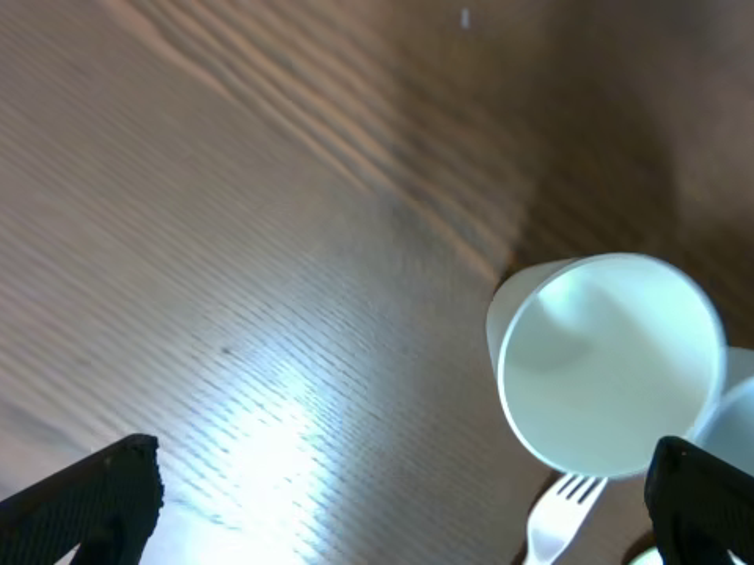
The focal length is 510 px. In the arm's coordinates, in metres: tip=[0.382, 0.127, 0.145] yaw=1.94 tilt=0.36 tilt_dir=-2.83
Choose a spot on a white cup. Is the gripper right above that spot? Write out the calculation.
White cup: at (603, 324)
Where the gripper would land: (387, 318)
Offset right in the picture ≈ 0.108 m
Offset up in the picture ≈ -0.001 m
Picture right, in the arm's axes = (cos(yaw), sin(yaw)) = (cos(1.94), sin(1.94)) = (-0.361, 0.933)
Picture up, in the arm's axes = (-sin(yaw), cos(yaw)) = (-0.933, -0.361)
Move = offset right · picture right + offset up · picture up = 0.108 · (-0.361, 0.933) + (-0.001) · (-0.933, -0.361) = (-0.038, 0.101) m
Target = tip + move = (0.382, 0.127) + (-0.038, 0.101) = (0.344, 0.228) m
Length of the move = √((-0.038)² + 0.101²) = 0.108 m
Lined up (within 0.02 m)? 0.108 ≥ 0.02, so no
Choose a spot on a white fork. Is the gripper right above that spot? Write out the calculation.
White fork: at (566, 503)
Where the gripper would land: (387, 318)
Offset right in the picture ≈ 0.095 m
Offset up in the picture ≈ -0.097 m
Picture right, in the arm's axes = (cos(yaw), sin(yaw)) = (cos(1.94), sin(1.94)) = (-0.361, 0.933)
Picture up, in the arm's axes = (-sin(yaw), cos(yaw)) = (-0.933, -0.361)
Move = offset right · picture right + offset up · picture up = 0.095 · (-0.361, 0.933) + (-0.097) · (-0.933, -0.361) = (0.056, 0.124) m
Target = tip + move = (0.382, 0.127) + (0.056, 0.124) = (0.438, 0.251) m
Length of the move = √(0.056² + 0.124²) = 0.136 m
Lined up (within 0.02 m)? 0.136 ≥ 0.02, so no
